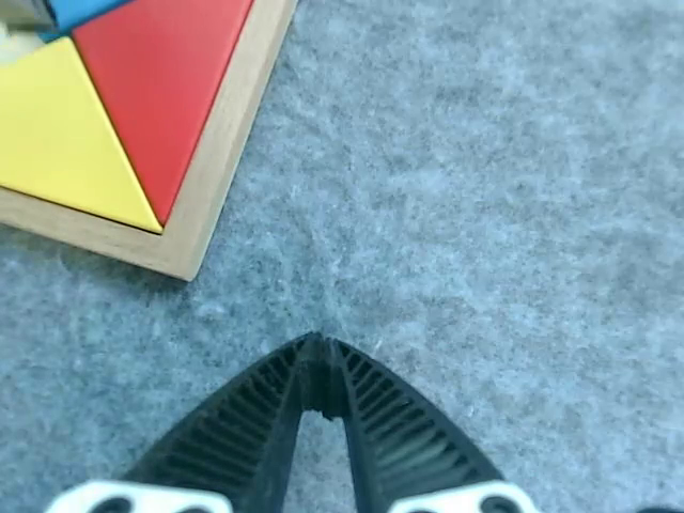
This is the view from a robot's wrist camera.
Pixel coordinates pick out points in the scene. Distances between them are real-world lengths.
> distance pixel (604, 77) and pixel (652, 487)
A rough figure will do. Write numbers in words.
Five inches.
> the depth at pixel (652, 487)? A rough figure will do. Write numbers in words.
Five inches.
> Camera distance of pixel (300, 164)? A rough figure will do. Write numbers in words.
Six inches.
> Depth of pixel (603, 381) from the viewer? A rough figure will do. Write numbers in words.
Five inches.
> Estimate the distance between the camera and pixel (173, 201). A rough figure will do. Write numbers in words.
Five inches.
> Give the depth of pixel (234, 216) relative to the camera. A rough figure will do. Write numbers in words.
Six inches.
